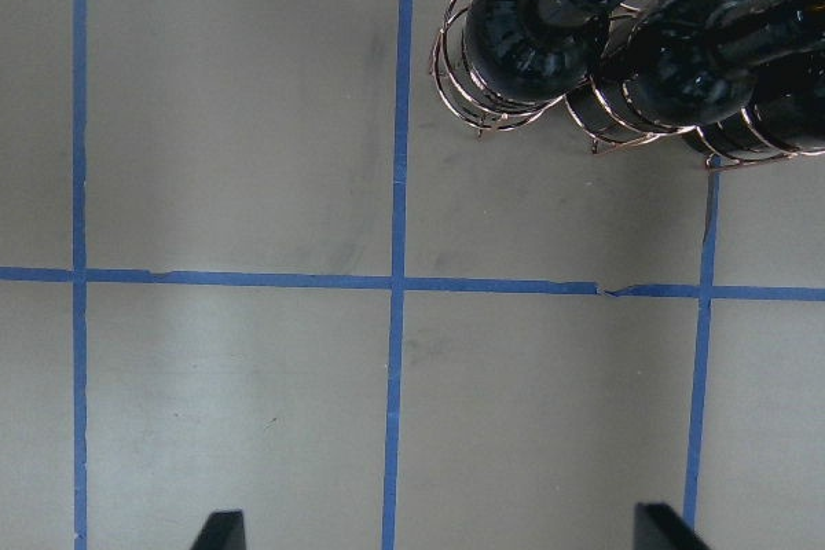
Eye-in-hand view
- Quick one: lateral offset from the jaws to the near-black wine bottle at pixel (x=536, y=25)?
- 5.4 centimetres to the right to line up with the near-black wine bottle at pixel (x=536, y=25).
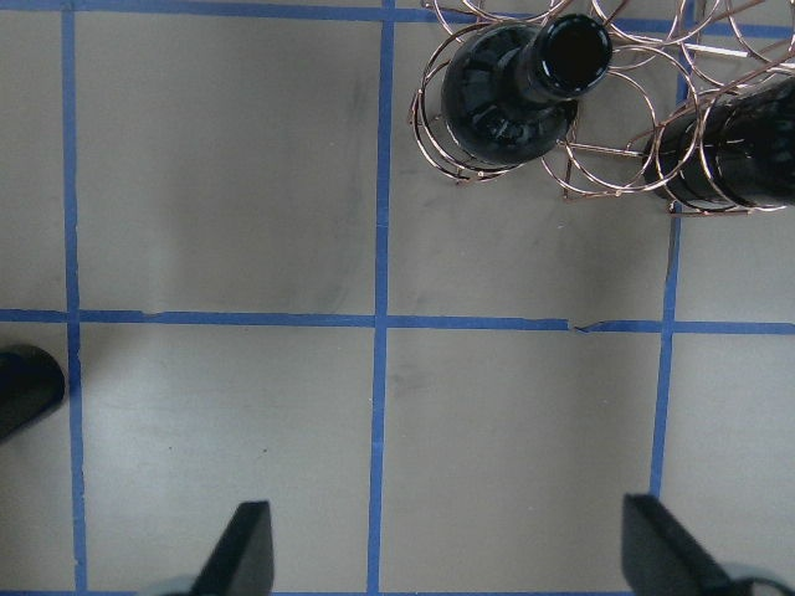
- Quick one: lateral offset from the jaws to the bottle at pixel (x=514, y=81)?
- 3.7 centimetres to the right to line up with the bottle at pixel (x=514, y=81).
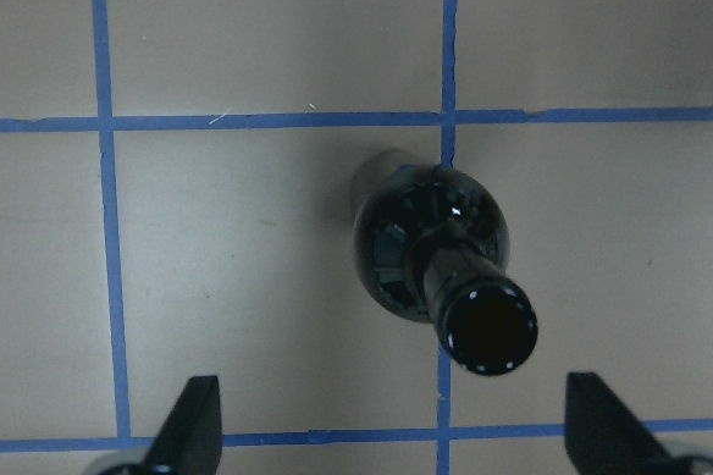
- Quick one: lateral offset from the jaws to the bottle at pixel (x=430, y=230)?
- 2.2 centimetres to the right to line up with the bottle at pixel (x=430, y=230).
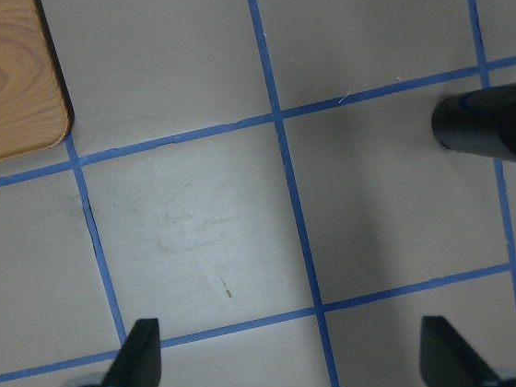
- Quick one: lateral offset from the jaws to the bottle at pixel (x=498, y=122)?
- 19.3 centimetres to the right to line up with the bottle at pixel (x=498, y=122).
